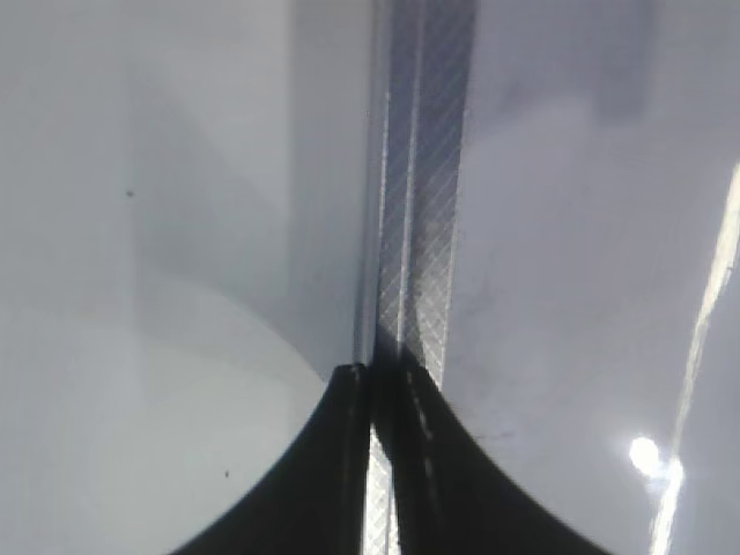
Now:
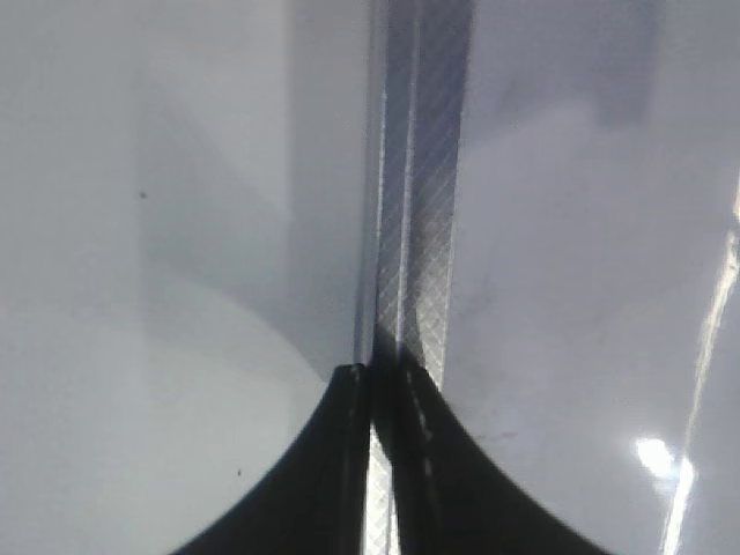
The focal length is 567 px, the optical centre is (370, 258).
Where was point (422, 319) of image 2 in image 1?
[423, 319]
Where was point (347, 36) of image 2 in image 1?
[348, 35]
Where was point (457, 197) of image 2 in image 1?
[456, 197]
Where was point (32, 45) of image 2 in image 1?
[30, 41]
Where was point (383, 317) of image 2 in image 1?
[384, 317]
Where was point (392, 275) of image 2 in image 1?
[391, 275]
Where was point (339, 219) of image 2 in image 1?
[338, 218]
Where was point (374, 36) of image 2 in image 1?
[374, 35]
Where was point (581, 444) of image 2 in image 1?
[576, 444]
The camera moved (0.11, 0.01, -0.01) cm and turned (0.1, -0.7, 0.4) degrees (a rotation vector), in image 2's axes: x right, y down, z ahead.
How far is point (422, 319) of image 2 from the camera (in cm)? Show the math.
Match in image 1: (423, 319)
Lens distortion: small
With the camera's turn undone = (423, 319) rotated by (-0.1, 0.7, -0.4) degrees = (430, 320)
Parallax in x = 430 - 422 = 8 px, too small to triangulate
Estimated depth: about 11.5 cm
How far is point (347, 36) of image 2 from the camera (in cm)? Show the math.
Match in image 1: (348, 35)
Lens distortion: small
With the camera's turn undone = (348, 35) rotated by (-0.1, 0.7, -0.4) degrees = (353, 36)
Parallax in x = 353 - 347 = 6 px, too small to triangulate
Estimated depth: about 10.0 cm
